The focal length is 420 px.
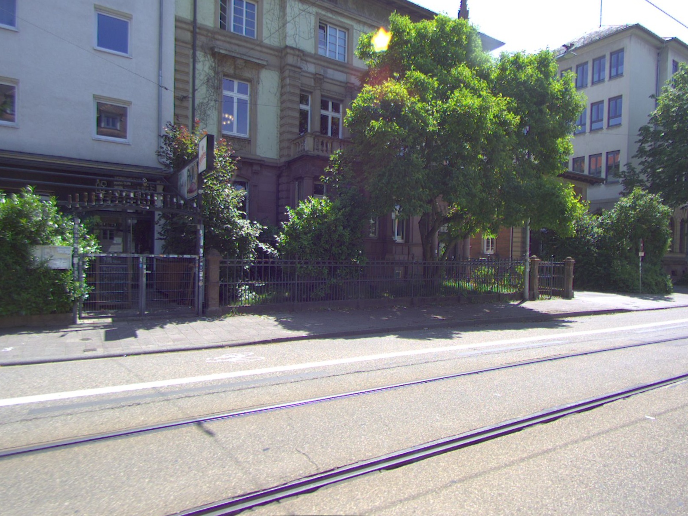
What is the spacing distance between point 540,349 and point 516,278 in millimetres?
11233

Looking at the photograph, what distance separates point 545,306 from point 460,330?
6.18 meters

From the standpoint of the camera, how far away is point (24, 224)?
788cm

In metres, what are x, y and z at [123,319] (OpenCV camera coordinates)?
(-4.89, 1.32, 9.12)

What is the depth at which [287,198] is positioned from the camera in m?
17.4

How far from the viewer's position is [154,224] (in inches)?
586

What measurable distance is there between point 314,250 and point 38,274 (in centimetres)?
662

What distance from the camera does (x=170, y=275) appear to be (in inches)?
470

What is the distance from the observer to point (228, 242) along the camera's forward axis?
37.2 ft

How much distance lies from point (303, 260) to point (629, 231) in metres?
20.5

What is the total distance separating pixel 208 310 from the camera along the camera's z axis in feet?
33.5

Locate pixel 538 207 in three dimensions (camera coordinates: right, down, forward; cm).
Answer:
(650, -163, 1462)

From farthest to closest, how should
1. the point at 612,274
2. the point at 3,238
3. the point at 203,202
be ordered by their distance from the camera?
1. the point at 612,274
2. the point at 203,202
3. the point at 3,238

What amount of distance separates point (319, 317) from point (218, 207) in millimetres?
3815

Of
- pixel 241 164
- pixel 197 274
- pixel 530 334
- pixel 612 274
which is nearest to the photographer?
pixel 530 334

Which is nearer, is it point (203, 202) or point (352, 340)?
point (352, 340)

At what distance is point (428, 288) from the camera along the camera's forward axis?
16.3 m

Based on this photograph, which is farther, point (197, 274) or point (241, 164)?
point (241, 164)

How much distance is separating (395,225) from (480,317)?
43.6 feet

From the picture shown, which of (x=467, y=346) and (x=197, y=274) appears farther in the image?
(x=197, y=274)

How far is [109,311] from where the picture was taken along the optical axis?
993 centimetres

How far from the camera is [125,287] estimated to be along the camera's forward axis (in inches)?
418

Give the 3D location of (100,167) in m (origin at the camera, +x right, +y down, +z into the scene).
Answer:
(-8.00, -2.87, 13.52)
